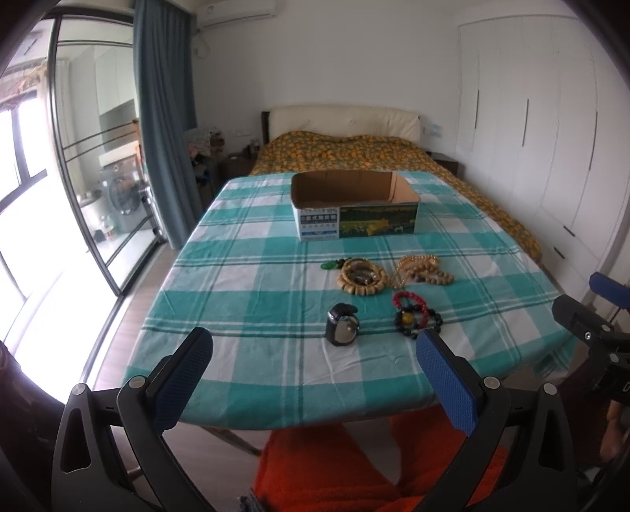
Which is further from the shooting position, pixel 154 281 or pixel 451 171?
pixel 451 171

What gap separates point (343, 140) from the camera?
7.203ft

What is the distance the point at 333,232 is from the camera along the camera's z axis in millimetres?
525

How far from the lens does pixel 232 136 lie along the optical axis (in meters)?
2.398

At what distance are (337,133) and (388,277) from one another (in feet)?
7.447

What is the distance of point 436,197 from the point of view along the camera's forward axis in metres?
0.720

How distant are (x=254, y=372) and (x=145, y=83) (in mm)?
2001

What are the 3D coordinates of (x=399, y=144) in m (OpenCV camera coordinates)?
(0.904, -1.214, 2.215)

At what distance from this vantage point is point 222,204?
0.719 metres

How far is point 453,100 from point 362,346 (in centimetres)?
323.3

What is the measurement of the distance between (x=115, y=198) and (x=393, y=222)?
266.9cm

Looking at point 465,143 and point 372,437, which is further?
point 465,143

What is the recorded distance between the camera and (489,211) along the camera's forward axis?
1.237 m

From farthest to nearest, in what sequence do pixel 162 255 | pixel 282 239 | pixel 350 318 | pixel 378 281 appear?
1. pixel 162 255
2. pixel 282 239
3. pixel 378 281
4. pixel 350 318

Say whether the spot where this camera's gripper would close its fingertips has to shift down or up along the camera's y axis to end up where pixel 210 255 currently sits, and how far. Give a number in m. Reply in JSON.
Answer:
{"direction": "up", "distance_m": 0.047}

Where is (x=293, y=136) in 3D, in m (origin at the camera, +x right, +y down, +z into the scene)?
(-0.181, -1.199, 2.134)

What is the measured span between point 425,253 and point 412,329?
8.49 inches

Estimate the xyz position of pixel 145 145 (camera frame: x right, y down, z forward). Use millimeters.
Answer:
(-1233, -849, 1333)

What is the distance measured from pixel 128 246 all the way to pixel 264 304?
189.2cm

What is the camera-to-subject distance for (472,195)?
1.426 meters

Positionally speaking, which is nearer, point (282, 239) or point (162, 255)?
point (282, 239)

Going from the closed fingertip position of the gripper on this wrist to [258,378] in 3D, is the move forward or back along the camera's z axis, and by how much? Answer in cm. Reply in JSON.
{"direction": "forward", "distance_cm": 15.3}

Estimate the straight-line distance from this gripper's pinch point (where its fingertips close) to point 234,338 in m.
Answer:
0.247

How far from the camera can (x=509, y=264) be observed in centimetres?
43.6

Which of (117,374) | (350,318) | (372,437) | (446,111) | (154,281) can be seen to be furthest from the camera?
(446,111)

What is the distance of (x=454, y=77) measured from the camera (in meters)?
1.939

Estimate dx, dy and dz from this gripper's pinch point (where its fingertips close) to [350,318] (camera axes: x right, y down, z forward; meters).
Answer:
(0.047, 0.038, 0.166)
